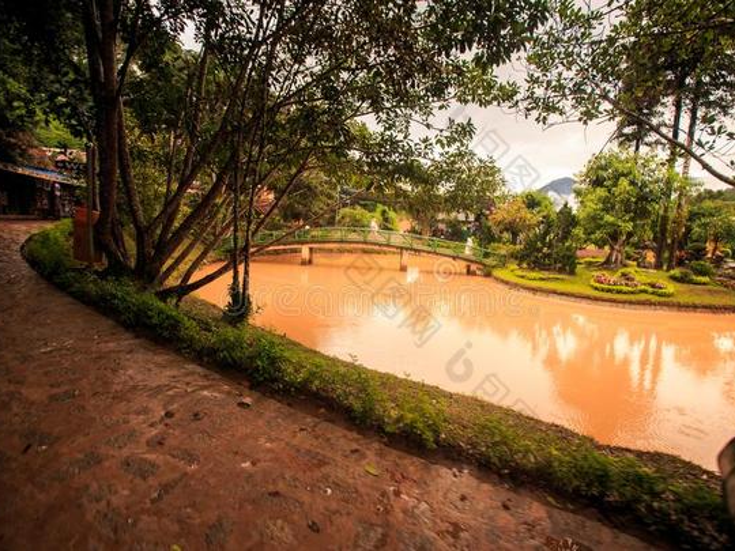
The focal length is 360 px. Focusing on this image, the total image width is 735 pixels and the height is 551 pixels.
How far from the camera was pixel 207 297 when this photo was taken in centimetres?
1471

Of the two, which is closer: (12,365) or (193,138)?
(12,365)

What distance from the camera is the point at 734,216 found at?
27887mm

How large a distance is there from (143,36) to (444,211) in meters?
5.93

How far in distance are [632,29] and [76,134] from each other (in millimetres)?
7925

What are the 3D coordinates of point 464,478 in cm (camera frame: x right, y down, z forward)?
(83, 172, 306)

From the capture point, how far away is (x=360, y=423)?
11.9 feet

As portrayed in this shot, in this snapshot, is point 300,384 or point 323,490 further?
point 300,384

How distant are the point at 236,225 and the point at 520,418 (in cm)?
544

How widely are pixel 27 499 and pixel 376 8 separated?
17.9 feet

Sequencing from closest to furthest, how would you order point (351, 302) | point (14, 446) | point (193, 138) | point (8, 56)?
point (14, 446) < point (193, 138) < point (8, 56) < point (351, 302)

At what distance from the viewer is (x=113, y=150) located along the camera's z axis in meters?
5.71

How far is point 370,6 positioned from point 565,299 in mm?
17234

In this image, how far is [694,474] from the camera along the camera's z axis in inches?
158

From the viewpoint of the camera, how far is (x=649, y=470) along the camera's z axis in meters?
3.24

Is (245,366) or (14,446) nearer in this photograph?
(14,446)

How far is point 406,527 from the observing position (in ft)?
8.00

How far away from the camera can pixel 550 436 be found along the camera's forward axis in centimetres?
435

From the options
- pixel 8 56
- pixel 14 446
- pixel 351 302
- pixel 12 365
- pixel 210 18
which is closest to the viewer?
pixel 14 446

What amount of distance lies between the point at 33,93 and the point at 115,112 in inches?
75.1

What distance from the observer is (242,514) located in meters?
2.35

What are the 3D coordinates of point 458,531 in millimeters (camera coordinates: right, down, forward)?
(619, 1738, 2458)

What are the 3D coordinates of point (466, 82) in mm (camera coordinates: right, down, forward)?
(1531, -2978, 5578)
